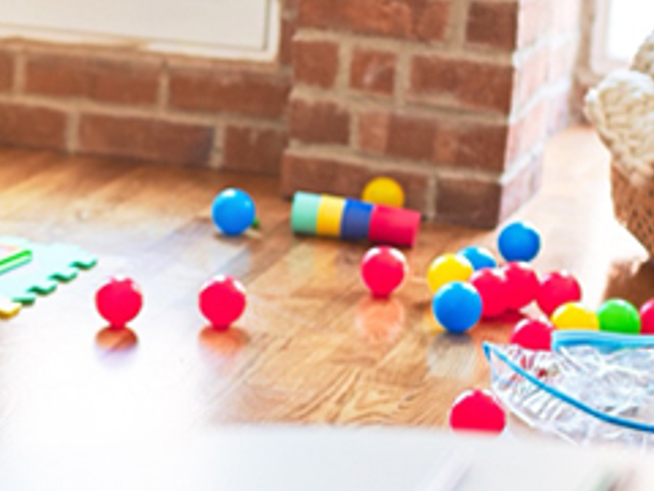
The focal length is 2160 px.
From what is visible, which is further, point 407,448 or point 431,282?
point 431,282

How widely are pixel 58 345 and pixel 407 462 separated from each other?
171 centimetres

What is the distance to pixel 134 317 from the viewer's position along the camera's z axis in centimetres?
286

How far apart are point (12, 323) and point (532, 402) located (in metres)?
0.69

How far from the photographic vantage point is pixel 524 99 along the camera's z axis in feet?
11.8

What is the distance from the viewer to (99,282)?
3045 mm

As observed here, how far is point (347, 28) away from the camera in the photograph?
353cm

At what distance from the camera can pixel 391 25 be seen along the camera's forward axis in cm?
350

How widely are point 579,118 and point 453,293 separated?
66.7 inches

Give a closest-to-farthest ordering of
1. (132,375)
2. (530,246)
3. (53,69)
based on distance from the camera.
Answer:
(132,375) → (530,246) → (53,69)

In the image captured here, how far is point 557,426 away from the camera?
2480 mm

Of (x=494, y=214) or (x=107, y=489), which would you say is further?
(x=494, y=214)

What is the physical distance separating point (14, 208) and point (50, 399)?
3.27ft

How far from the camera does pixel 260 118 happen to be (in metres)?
3.87

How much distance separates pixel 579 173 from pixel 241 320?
1.25m

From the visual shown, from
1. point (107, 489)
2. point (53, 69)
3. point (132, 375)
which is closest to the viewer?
point (107, 489)

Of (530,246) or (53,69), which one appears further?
(53,69)

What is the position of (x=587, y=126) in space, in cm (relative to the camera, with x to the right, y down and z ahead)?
(51, -24, 446)

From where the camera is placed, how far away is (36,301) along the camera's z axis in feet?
9.54

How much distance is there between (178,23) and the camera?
384 centimetres

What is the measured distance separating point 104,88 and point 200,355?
1271mm

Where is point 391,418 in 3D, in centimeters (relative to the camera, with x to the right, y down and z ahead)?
(7, 20, 254)

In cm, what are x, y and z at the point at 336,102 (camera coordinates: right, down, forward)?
(1, -23, 358)
